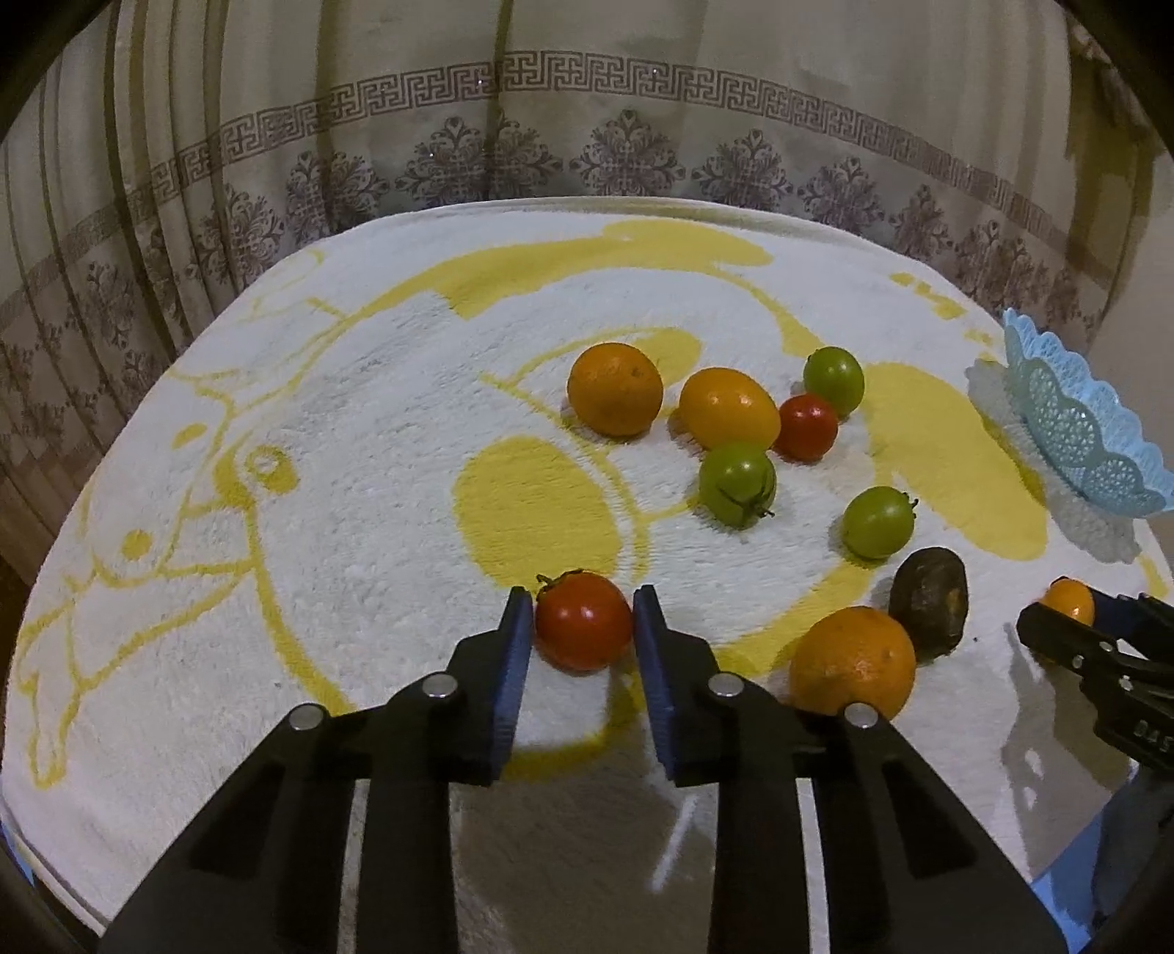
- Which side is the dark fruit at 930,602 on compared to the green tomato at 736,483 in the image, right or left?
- right
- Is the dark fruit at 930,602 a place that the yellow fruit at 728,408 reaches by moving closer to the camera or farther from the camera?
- closer
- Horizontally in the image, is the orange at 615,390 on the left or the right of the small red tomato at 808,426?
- left
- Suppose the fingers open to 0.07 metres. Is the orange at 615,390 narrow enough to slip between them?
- yes
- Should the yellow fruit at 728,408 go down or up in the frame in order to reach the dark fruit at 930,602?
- down
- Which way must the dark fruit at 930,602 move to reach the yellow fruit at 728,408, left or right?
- left
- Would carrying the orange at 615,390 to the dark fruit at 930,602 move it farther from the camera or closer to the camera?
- closer
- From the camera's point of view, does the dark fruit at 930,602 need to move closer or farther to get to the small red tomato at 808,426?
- farther
